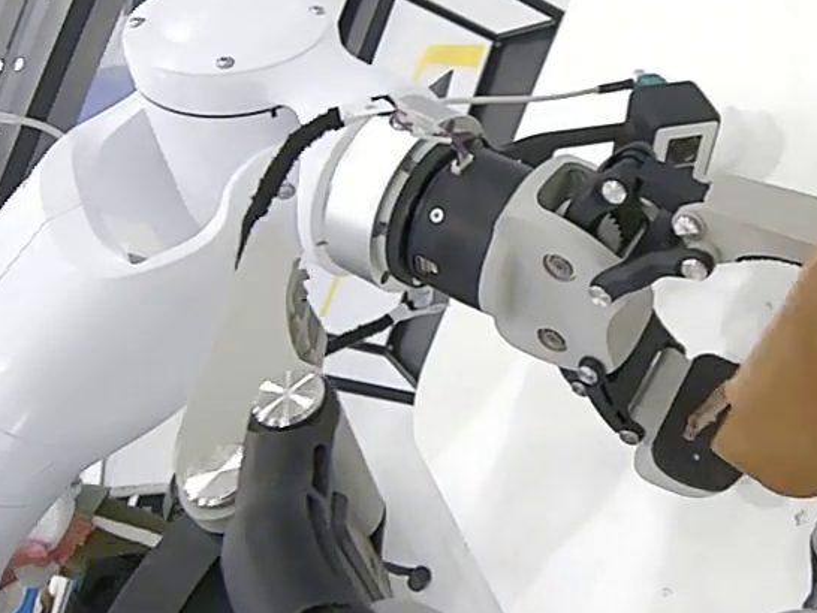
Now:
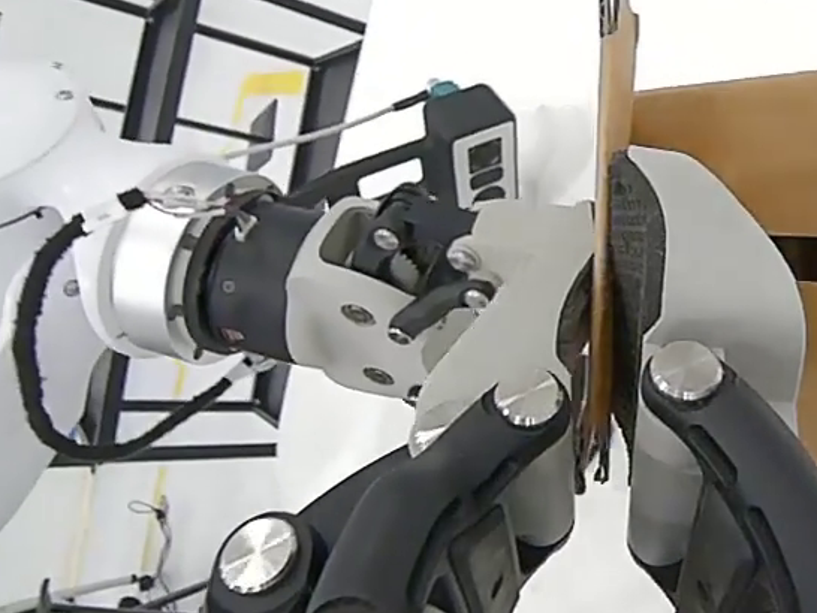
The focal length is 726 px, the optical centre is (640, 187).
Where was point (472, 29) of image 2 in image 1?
[677, 26]
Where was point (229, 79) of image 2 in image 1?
[416, 45]
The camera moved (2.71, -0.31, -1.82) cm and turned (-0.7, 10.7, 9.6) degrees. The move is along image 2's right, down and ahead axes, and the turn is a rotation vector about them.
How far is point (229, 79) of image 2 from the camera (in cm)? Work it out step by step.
In image 1: (416, 45)
Lens distortion: small
Without the rotation = (416, 45) rotated by (0.7, -10.7, -9.6) degrees = (232, 78)
Disparity in x = 232 − 229 = 3 px, too small to triangulate
Estimated depth ≈ 279.3 cm
